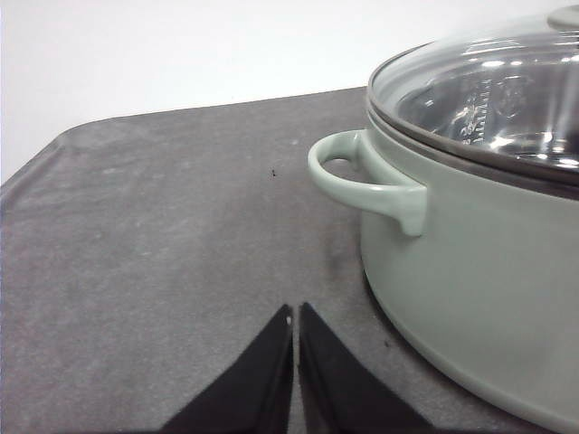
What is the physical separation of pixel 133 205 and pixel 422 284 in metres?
0.354

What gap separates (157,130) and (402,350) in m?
0.546

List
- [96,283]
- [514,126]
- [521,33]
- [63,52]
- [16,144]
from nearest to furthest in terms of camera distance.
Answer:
[521,33] → [514,126] → [96,283] → [63,52] → [16,144]

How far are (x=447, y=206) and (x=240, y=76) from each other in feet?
2.022

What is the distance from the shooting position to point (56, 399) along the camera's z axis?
9.95 inches

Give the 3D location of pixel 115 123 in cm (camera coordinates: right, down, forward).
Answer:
(-32.5, -16.3, 72.2)

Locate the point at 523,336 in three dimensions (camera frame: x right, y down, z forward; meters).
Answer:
(0.089, 0.049, 0.166)

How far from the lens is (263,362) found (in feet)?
0.299

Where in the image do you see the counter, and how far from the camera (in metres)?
(162, 235), 0.396 metres

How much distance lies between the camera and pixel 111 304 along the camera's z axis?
320mm

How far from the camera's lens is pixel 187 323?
29.5 cm

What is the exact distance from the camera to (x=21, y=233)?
1.400 ft

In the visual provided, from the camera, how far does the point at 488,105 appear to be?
0.311 meters

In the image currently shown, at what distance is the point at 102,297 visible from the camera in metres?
0.328

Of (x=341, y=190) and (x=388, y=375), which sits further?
(x=388, y=375)

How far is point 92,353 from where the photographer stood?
0.281m

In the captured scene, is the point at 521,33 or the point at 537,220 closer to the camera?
the point at 537,220

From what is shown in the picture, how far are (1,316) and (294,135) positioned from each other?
0.391 m
